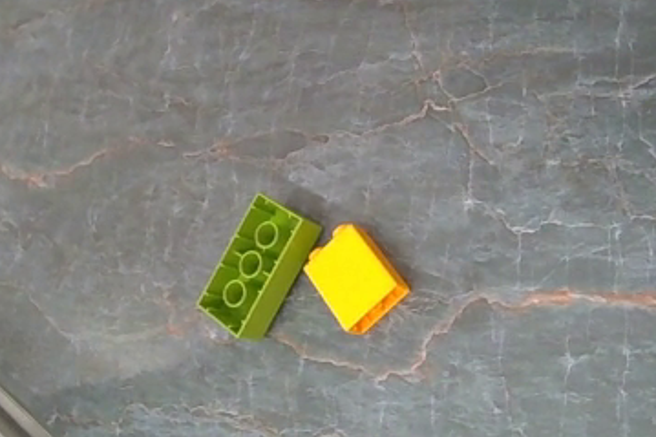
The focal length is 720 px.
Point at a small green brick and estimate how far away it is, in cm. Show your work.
Pixel: (275, 240)
Endpoints: (226, 328), (290, 211)
Size in pixels = √((290 - 226)² + (328 - 211)²) = 133 px
Real size ≈ 6.3 cm
Depth = focal length · real size / size in pixels = 720 · 6.3 / 133 = 34.1 cm
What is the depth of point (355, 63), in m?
0.37
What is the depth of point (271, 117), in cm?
38.7
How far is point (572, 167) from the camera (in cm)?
29.6
